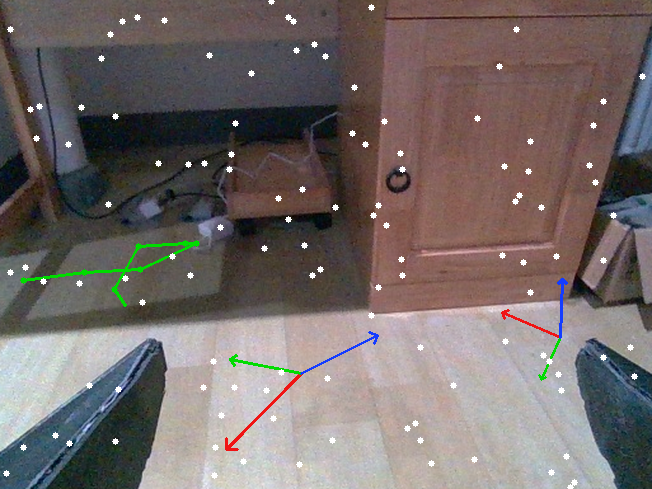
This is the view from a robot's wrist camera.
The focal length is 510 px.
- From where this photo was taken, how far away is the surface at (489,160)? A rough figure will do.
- 84 centimeters.
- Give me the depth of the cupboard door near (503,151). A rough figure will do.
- 84 centimeters.
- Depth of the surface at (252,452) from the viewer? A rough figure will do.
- 72 centimeters.
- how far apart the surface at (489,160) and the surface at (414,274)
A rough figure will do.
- 24 centimeters.
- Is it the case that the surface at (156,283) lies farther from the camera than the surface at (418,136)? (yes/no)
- Yes.
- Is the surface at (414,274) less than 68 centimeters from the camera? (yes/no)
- No.
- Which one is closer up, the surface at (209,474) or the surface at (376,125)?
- The surface at (209,474).
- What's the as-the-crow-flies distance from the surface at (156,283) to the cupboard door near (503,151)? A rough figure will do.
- 73 centimeters.
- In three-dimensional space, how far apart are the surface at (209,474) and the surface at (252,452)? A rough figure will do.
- 6 centimeters.
